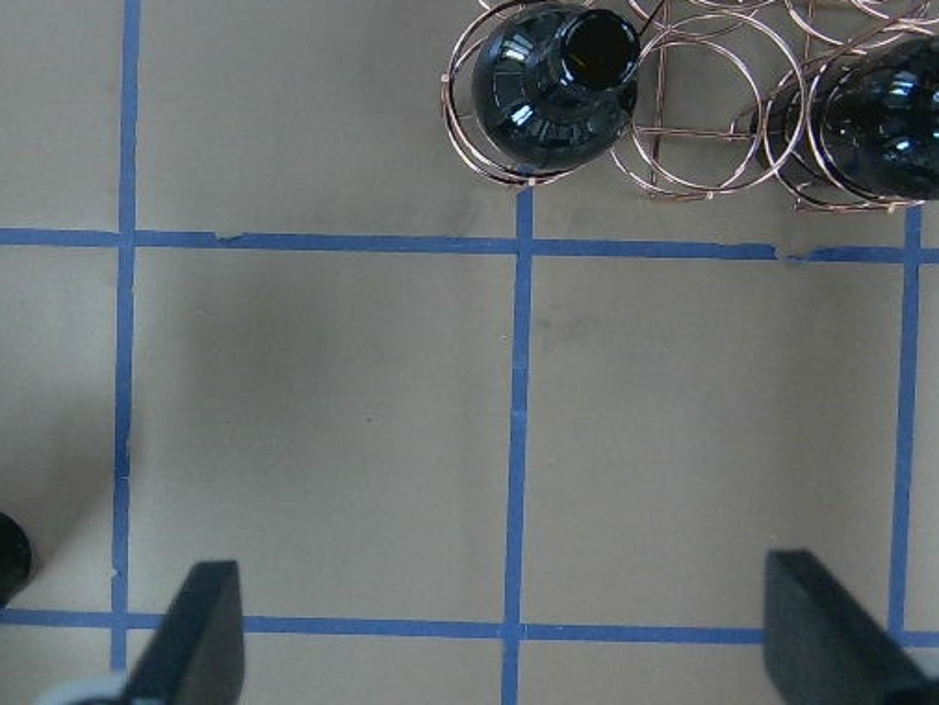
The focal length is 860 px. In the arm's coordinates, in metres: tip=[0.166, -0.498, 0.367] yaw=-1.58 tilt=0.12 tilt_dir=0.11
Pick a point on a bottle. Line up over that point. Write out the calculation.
Bottle: at (579, 64)
Where the gripper would land: (464, 371)
Gap right in the picture ≈ 0.035 m
Gap up in the picture ≈ 0.123 m
Picture right, in the arm's axes = (cos(yaw), sin(yaw)) = (cos(-1.58), sin(-1.58)) = (-0.009, -1.000)
Picture up, in the arm's axes = (-sin(yaw), cos(yaw)) = (1.000, -0.009)
Move = gap right × picture right + gap up × picture up = 0.035 × (-0.009, -1.000) + 0.123 × (1.000, -0.009) = (0.123, -0.036) m
New position = tip + move = (0.166, -0.498) + (0.123, -0.036) = (0.289, -0.534) m
Length of the move = √(0.123² + (-0.036)²) = 0.128 m
Lined up already (within 0.02 m)? 0.128 ≥ 0.02, so no
